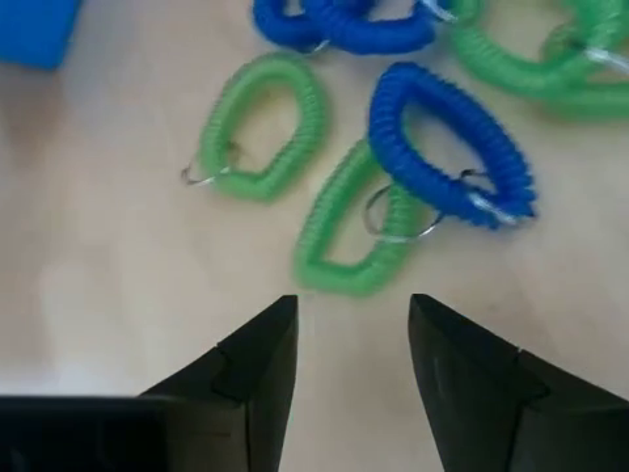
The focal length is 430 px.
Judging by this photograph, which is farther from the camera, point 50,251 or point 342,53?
point 50,251

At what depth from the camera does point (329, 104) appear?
0.15 meters

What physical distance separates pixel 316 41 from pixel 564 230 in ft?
0.33

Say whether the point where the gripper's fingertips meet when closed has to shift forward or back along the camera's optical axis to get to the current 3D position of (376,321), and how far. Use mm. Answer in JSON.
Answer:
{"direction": "forward", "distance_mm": 25}

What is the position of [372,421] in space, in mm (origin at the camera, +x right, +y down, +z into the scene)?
(18, 58, 131)

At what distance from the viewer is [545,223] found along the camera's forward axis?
119mm

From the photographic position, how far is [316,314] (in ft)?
0.47

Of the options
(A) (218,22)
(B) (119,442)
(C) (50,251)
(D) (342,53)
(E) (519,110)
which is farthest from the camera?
(C) (50,251)

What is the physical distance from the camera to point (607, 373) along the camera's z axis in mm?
109

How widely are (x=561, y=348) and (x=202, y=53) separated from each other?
0.558 feet

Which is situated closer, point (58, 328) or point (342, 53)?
point (342, 53)

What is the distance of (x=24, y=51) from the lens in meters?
0.20

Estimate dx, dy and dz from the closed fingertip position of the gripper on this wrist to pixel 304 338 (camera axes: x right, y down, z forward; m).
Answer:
(-0.014, 0.015, 0.034)

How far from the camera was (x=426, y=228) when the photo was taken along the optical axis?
13.1 centimetres

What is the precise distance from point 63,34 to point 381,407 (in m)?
0.23

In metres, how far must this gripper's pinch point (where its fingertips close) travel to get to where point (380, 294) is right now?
0.03

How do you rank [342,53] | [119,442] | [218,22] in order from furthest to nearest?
[218,22] > [342,53] > [119,442]

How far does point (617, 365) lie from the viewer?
0.11m

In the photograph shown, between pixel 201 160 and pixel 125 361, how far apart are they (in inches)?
3.45

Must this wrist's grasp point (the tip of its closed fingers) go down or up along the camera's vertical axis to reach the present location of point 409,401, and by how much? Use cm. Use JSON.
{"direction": "down", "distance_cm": 3.0}

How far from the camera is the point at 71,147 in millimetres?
204

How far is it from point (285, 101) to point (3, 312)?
0.17 m

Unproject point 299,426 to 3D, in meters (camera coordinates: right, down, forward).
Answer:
(-0.005, 0.063, 0.140)

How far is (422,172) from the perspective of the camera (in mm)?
119

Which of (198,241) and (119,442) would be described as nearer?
(119,442)

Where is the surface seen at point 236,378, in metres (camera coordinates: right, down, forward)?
(-0.012, 0.021, 0.063)
